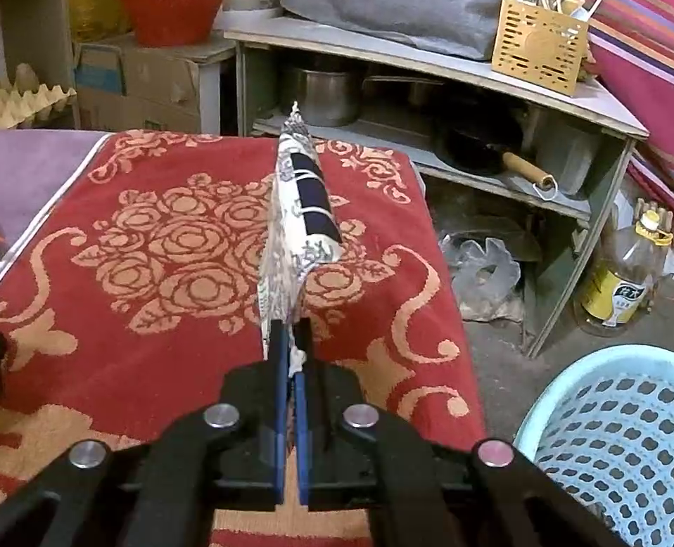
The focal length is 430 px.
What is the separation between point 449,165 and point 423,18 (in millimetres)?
275

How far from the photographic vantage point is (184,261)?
300 millimetres

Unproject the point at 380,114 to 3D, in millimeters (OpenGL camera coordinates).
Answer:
(103, 350, -914)

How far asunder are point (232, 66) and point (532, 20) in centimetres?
55.7

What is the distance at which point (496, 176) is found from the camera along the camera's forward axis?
747 millimetres

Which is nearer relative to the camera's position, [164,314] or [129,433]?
[129,433]

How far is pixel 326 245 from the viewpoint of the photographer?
109mm

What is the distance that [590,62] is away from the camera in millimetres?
691

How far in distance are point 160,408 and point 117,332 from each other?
6.4 centimetres

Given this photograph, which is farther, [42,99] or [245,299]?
[42,99]

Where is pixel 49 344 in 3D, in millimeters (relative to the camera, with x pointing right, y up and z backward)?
(-175, -50, -223)

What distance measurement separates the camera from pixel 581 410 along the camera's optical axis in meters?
0.27

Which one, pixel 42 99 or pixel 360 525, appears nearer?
pixel 360 525

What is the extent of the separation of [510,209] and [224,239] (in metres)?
0.87

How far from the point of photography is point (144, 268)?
0.29 m

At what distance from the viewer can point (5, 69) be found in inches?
28.75

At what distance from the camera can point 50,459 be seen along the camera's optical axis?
6.69 inches

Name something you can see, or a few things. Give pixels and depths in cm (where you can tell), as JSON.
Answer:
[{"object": "red towel", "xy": [159, 249], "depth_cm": 30.7}, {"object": "blue-and-white wrapper", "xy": [302, 205], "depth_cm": 11.9}, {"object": "blue basket", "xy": [658, 472]}]
